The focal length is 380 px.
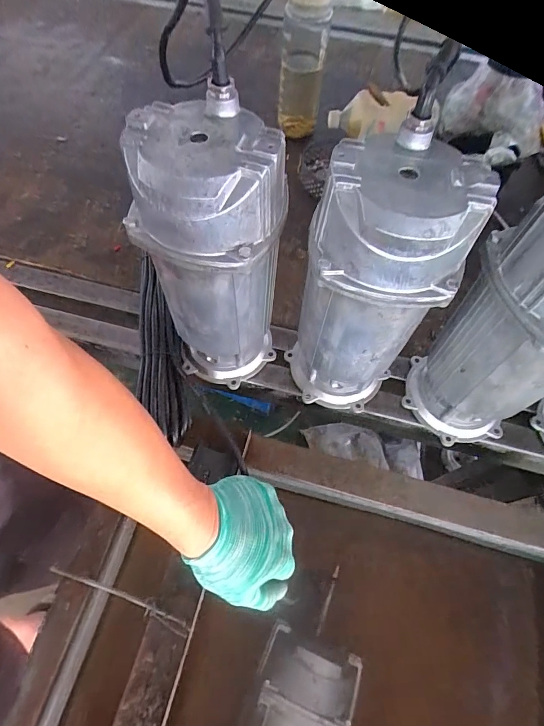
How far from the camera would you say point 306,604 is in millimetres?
534

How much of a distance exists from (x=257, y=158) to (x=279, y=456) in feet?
1.078

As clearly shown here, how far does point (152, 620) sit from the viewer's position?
39.4cm

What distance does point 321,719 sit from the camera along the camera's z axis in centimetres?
43.4

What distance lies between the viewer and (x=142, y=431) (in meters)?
0.283

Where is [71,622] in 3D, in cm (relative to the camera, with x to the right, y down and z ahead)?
(-20.7, 26.9, 39.7)

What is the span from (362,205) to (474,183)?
8.5 cm

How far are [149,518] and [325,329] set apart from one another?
0.755 feet

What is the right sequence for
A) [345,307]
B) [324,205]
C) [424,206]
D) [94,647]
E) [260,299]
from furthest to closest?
[94,647] > [260,299] > [345,307] > [324,205] > [424,206]

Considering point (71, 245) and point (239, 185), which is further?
point (71, 245)

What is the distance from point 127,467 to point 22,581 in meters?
0.305

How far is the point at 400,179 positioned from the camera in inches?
11.08

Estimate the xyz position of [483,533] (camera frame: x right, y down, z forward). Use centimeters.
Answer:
(25.3, 20.3, 45.9)

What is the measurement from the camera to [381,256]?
0.275m

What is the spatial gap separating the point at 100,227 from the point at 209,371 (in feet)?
1.202

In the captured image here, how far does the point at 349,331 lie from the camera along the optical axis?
36.2 cm

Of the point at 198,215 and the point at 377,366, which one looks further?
the point at 377,366

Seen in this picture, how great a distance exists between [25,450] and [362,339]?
0.914ft

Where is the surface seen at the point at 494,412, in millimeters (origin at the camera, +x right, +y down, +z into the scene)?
(241, 53, 416)

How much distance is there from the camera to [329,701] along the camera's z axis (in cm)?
44.2

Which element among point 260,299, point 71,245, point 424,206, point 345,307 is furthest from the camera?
point 71,245

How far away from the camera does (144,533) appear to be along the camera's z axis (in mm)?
467

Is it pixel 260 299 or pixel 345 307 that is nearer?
pixel 345 307
